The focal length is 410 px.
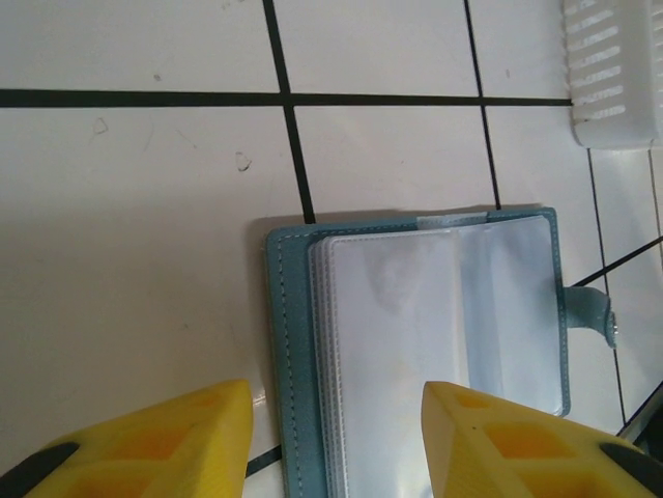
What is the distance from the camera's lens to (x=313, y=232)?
0.119 metres

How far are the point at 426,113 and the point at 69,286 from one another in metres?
0.132

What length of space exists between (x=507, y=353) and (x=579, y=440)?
0.111 m

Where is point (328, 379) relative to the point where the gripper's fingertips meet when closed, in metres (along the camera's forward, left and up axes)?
(0.023, 0.002, -0.002)

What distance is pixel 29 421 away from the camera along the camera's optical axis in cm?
8.4

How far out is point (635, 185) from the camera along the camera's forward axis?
0.912 feet

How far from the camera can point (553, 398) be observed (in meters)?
0.195

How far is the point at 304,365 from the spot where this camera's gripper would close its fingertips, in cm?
2.5

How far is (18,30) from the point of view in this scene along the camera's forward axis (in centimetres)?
8.6

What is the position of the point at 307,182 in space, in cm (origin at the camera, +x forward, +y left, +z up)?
(12.6, 0.7, 2.1)

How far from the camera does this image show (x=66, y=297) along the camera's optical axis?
89mm

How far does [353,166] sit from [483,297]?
2.91 inches

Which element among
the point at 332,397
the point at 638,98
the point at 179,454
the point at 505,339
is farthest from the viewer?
the point at 638,98

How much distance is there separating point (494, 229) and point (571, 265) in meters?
0.085

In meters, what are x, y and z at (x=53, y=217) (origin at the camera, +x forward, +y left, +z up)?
(0.088, 0.060, 0.007)

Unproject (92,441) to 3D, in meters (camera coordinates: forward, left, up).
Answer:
(0.065, 0.038, -0.030)

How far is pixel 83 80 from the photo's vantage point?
9.2 cm

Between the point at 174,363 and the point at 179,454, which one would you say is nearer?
the point at 179,454

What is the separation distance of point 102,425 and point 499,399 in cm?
7.3

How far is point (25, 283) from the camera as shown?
0.085 metres

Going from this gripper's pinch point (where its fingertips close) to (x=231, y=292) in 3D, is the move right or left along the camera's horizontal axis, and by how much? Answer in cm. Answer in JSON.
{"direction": "left", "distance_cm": 2.8}

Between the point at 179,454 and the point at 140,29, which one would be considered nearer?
the point at 179,454

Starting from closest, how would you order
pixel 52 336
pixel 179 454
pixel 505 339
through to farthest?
pixel 179 454, pixel 52 336, pixel 505 339

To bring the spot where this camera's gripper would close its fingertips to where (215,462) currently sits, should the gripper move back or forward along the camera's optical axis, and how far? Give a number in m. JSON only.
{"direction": "back", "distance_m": 0.026}

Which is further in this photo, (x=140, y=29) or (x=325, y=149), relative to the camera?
(x=325, y=149)

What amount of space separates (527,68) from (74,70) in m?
0.198

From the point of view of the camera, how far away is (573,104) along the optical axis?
0.228 metres
